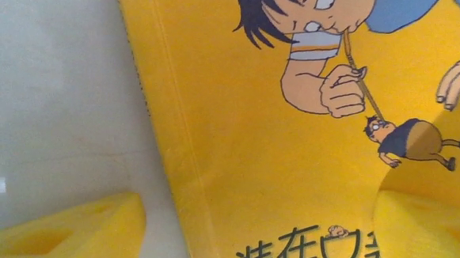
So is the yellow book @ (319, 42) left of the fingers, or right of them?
Right.
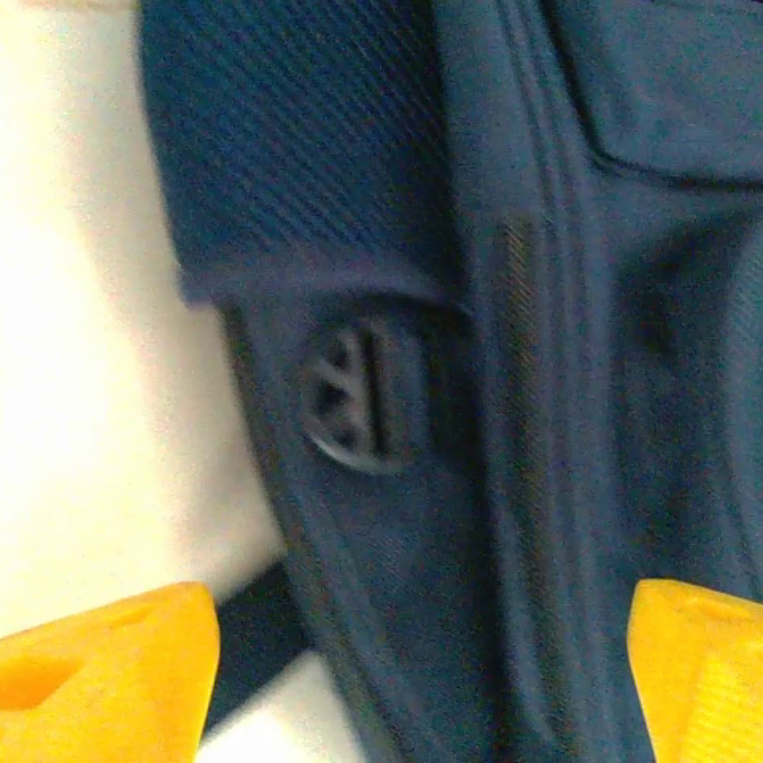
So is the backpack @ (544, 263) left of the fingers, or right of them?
Right.
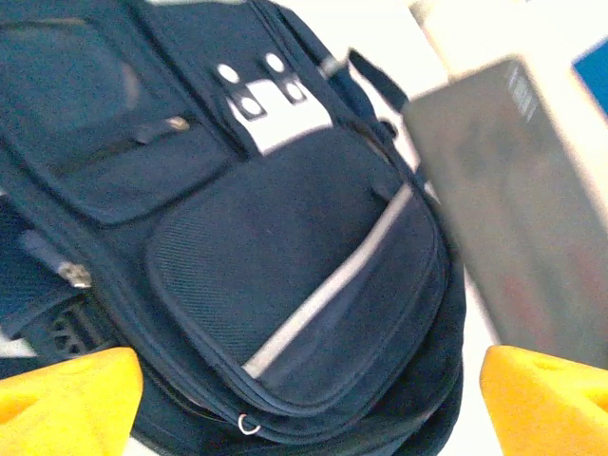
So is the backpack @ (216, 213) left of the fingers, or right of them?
Left.
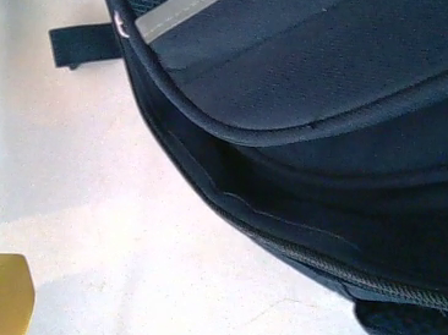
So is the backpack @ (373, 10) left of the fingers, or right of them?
Right.
